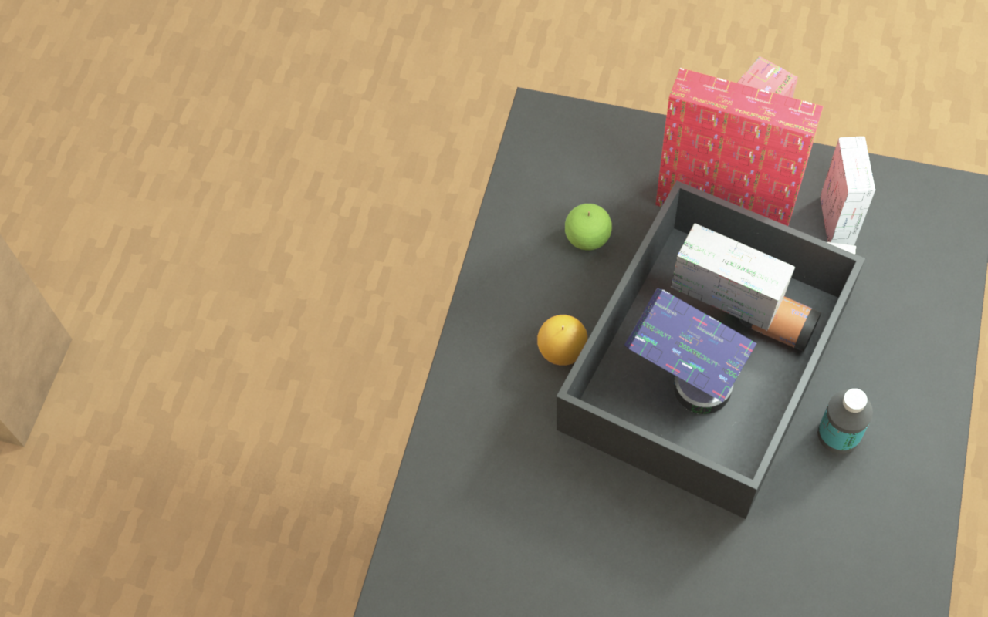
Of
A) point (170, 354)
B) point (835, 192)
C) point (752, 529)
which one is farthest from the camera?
point (170, 354)

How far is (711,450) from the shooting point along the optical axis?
6.570 feet

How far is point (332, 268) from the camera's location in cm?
307.2

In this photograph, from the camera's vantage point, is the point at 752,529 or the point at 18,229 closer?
the point at 752,529

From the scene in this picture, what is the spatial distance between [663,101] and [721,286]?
4.447ft

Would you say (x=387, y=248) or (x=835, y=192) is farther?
(x=387, y=248)

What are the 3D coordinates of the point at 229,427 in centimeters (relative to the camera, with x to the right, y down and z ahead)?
(-55.5, 25.0, 290.1)

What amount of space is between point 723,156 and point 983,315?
119.6 cm

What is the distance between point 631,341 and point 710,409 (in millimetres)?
168

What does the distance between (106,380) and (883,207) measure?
1.672 m

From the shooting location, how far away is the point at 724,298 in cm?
200.2

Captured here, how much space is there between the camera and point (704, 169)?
6.793 ft

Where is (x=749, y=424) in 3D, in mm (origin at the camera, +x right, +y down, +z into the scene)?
(374, 170, 2019)

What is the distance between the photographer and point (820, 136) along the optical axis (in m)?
3.189

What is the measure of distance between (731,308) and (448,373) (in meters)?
0.430

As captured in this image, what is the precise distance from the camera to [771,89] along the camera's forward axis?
6.699 ft

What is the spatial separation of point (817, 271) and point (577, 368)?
1.370ft

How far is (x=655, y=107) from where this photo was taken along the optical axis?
3.244 metres

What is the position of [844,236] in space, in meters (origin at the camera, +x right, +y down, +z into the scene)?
(0.538, -0.111, 2.124)

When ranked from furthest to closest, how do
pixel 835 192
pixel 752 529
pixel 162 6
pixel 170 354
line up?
pixel 162 6
pixel 170 354
pixel 835 192
pixel 752 529

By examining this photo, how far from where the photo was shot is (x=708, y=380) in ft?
6.374

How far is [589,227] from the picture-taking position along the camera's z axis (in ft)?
6.942
